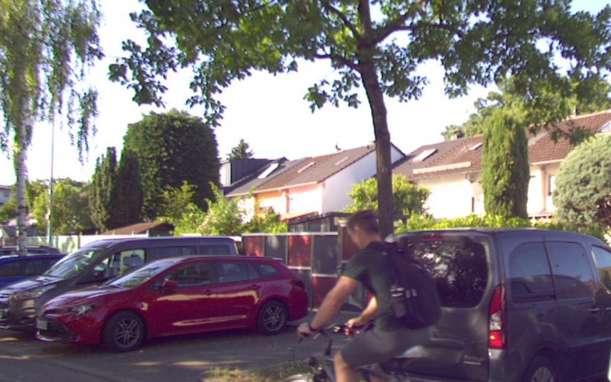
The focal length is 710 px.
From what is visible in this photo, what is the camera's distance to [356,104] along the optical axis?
9.97m

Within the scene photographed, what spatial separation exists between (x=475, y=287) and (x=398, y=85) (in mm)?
7138

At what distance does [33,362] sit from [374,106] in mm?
6503

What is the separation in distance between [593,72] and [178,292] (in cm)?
752

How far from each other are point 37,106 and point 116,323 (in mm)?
8407

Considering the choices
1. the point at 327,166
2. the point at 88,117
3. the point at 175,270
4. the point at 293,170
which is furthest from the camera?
the point at 293,170

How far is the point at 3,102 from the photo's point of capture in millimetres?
17809

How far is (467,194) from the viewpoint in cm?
3575

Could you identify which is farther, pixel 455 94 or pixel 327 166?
pixel 327 166

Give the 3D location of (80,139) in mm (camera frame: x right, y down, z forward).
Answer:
(-5792, -1276, 19878)

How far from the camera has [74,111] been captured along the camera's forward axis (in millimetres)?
19864

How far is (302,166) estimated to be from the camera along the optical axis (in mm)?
54735

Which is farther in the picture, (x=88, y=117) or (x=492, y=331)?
(x=88, y=117)

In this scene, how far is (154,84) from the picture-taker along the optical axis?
8.86 meters

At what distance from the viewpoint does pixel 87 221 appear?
3213 centimetres

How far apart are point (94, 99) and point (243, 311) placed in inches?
383

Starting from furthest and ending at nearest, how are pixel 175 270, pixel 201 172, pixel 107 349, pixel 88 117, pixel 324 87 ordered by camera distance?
pixel 201 172 > pixel 88 117 > pixel 175 270 > pixel 107 349 > pixel 324 87

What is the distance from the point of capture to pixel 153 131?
36.8 meters

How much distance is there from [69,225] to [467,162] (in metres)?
19.9

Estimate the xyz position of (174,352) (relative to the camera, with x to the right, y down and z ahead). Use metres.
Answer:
(-2.07, 2.55, 11.83)

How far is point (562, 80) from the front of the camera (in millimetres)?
7425

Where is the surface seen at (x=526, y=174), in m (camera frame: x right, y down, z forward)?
(7.34, -0.57, 22.78)

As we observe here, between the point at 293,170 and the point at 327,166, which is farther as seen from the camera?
the point at 293,170
